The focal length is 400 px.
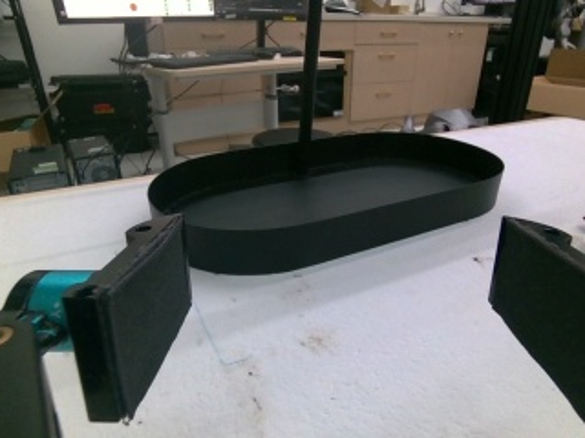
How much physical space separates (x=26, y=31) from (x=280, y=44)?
4.553ft

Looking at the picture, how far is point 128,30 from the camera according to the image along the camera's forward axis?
155.1 cm

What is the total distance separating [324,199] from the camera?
337 millimetres

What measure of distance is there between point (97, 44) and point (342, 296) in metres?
2.97

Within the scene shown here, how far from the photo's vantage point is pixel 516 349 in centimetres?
18.1

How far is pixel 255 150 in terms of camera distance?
36.4cm

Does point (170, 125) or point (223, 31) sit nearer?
point (170, 125)

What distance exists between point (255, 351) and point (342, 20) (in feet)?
9.18

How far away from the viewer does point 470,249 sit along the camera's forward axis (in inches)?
10.37

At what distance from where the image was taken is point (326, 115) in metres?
2.93

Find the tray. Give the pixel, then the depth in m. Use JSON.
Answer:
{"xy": [326, 196], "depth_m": 0.345}

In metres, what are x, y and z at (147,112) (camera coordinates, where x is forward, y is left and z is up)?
(2.560, 0.929, 0.686)

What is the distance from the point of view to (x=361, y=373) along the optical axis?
170 millimetres

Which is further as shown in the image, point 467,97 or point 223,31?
point 467,97

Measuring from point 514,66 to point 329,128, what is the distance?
170.6 cm

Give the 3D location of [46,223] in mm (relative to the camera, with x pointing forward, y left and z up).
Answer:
(305, 187, -3)

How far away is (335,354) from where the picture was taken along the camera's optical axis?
0.593 feet

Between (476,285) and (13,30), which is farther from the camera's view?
(13,30)
